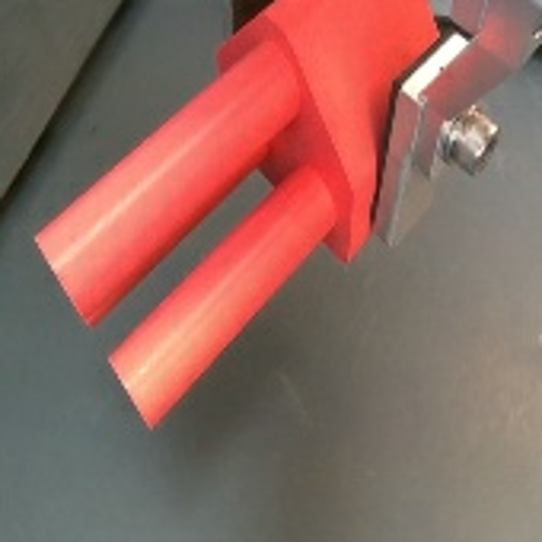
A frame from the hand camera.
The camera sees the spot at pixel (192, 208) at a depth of 11.2 centimetres.
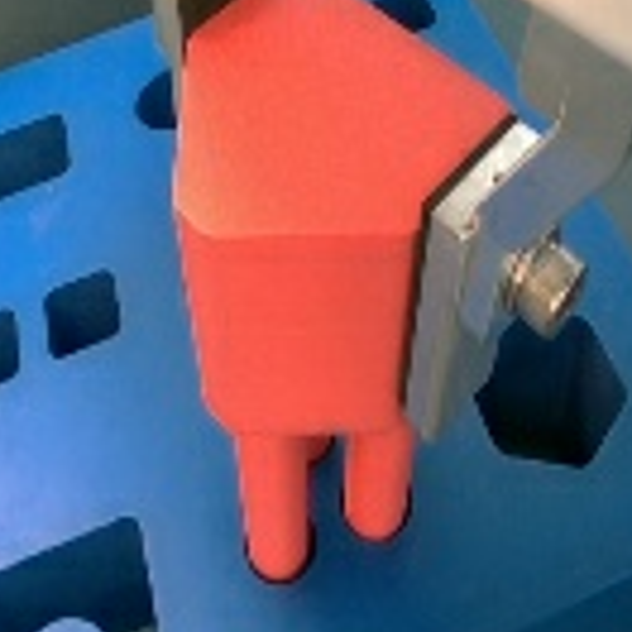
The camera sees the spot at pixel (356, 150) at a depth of 12.3 centimetres.
